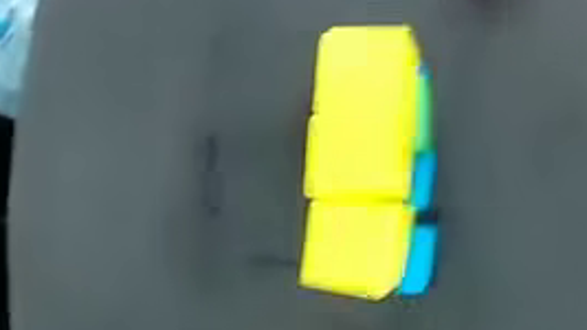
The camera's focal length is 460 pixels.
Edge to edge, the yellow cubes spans 3.5 cm.
